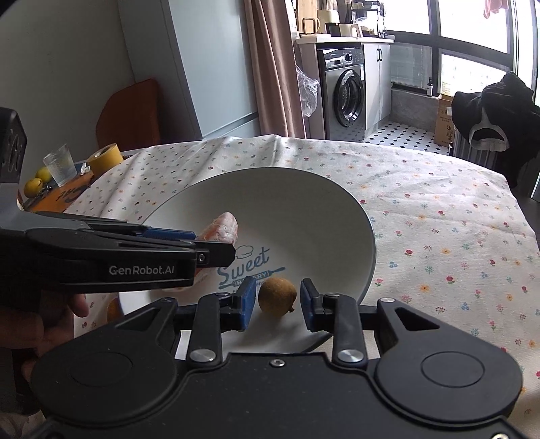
Query: Report the point-to-point distance between the point at <117, 81> and the point at <91, 112>. [millimetres] Roughly is fine.
Result: about 211 millimeters
Query: Where in the image can you see a white plate?
Result: <366, 233>
Query: Locate a yellow tape roll and estimate the distance from the camera (millimetres).
Result: <106, 158>, 434 millimeters
Query: Is there a small brown round fruit in this image?
Result: yes
Query: Which one is deeper in the image, the point at <332, 95> or the point at <263, 274>?
Result: the point at <332, 95>
